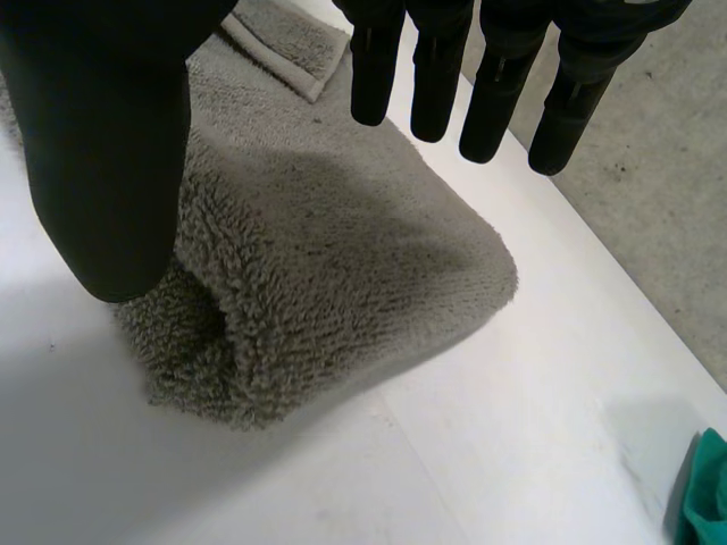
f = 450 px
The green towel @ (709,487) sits 11in from the camera.
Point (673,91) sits 21in from the camera.
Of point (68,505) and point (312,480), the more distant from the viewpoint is point (312,480).
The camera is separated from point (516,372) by 10in.
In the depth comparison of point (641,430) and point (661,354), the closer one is point (641,430).
